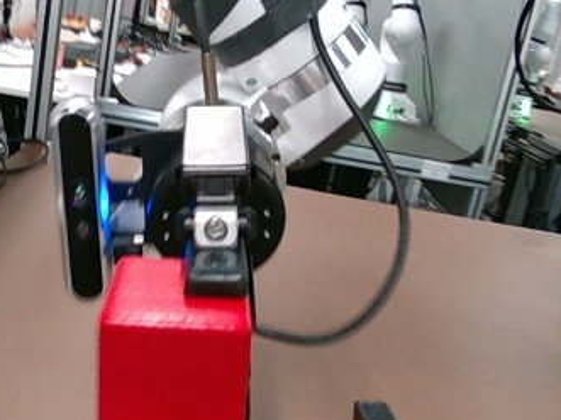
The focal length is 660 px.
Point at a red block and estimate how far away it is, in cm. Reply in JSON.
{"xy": [175, 346], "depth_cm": 28.0}
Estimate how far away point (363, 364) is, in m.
0.743
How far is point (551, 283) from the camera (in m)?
1.126
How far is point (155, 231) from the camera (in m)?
0.385
